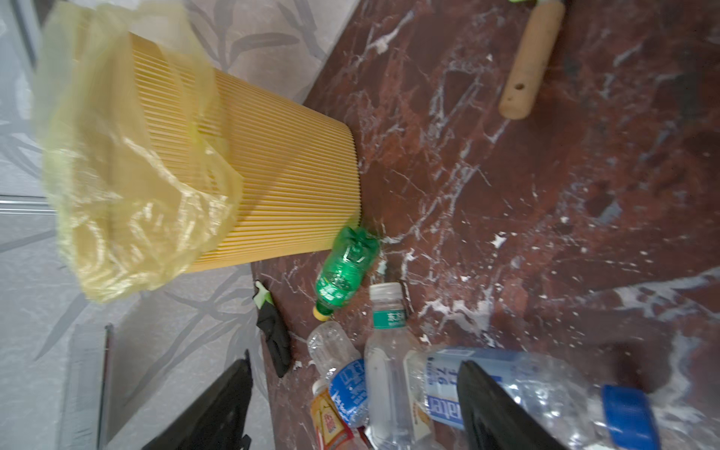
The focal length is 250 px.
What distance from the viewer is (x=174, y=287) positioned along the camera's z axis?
0.731 metres

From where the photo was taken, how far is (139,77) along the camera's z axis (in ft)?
0.680

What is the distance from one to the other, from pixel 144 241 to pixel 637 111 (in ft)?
1.216

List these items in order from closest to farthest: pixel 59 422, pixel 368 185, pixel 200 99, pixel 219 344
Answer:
pixel 200 99 < pixel 368 185 < pixel 59 422 < pixel 219 344

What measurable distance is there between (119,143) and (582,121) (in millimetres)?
339

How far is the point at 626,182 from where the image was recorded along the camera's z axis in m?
0.175

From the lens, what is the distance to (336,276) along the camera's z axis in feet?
1.145

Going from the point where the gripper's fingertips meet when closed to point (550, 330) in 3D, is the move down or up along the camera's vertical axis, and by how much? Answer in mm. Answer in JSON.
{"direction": "down", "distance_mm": 29}

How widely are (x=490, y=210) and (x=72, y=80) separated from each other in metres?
0.344

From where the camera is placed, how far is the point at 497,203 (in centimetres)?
24.0

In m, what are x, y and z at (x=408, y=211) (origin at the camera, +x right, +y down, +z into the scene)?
(0.073, -0.018, 0.321)

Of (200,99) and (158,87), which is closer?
(158,87)

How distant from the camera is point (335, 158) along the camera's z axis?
0.363 m

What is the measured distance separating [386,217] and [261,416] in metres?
0.700

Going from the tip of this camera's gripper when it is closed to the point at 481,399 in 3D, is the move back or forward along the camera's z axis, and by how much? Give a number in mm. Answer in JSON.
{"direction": "back", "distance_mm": 18}

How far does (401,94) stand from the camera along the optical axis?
331 mm

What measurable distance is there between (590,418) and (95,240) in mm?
357

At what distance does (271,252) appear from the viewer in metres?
0.329

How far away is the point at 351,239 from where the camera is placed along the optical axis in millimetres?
334

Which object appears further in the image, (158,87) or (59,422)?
(59,422)

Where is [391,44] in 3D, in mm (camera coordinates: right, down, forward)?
(55, -233, 344)

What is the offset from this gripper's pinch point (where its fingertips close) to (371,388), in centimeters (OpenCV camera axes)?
(2.5, 11.9, 19.0)

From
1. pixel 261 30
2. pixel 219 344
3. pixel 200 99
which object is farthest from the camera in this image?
pixel 219 344

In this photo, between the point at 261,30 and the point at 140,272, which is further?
the point at 261,30

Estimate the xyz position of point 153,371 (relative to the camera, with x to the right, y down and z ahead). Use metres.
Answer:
(-0.497, 0.341, 0.638)

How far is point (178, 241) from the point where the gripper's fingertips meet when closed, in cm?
19.4

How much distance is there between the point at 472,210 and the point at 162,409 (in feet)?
2.679
